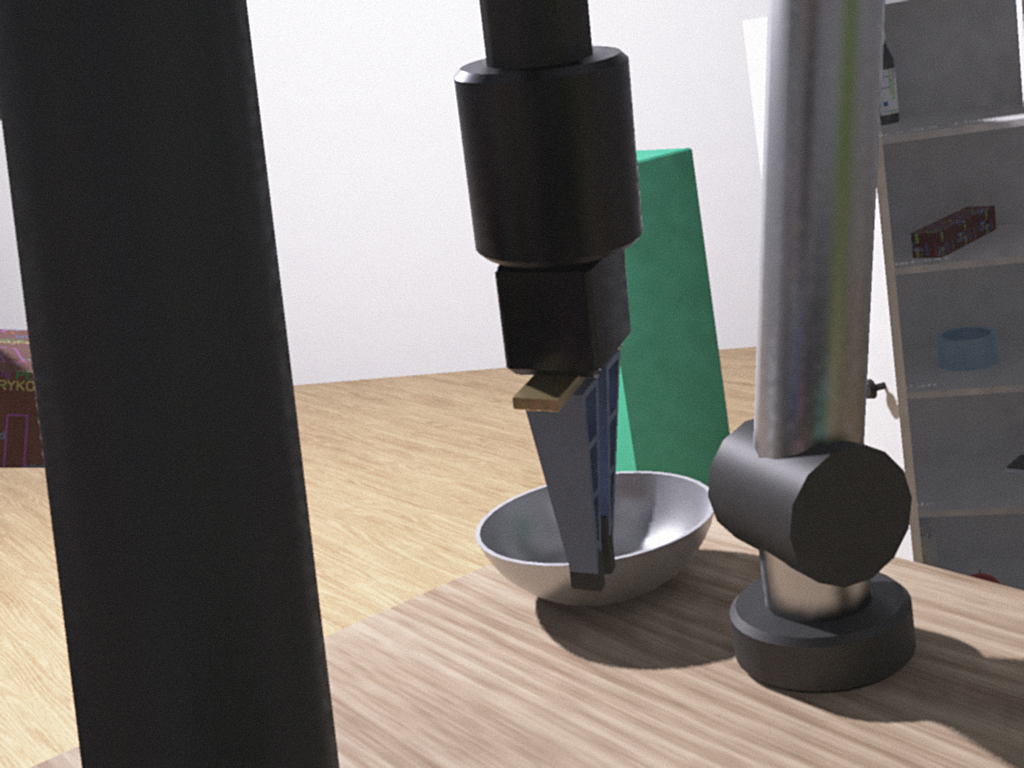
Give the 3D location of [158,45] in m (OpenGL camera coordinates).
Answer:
(-0.057, 0.055, -0.210)

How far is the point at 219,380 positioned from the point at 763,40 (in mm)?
1747

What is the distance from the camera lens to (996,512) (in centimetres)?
199.7

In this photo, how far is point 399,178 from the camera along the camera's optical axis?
416.4 cm

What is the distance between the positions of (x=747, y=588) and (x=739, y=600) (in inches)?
0.66

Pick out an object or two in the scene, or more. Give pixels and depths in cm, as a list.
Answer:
- bowl [637, 528]: 98.0 cm

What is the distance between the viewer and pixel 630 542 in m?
0.975

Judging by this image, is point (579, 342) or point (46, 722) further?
point (46, 722)

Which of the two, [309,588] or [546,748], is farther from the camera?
[546,748]

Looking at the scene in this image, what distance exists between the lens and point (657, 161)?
246.5 centimetres

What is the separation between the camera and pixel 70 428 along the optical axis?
0.211m

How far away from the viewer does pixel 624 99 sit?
20.37 inches

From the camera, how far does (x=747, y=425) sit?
0.779 metres

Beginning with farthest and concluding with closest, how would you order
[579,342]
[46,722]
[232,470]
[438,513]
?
1. [438,513]
2. [46,722]
3. [579,342]
4. [232,470]

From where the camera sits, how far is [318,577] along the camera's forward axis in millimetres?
2750

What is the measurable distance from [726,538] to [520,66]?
1.791ft

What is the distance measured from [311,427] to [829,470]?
3320 millimetres

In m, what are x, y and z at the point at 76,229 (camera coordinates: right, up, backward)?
(-0.070, 0.025, -0.209)
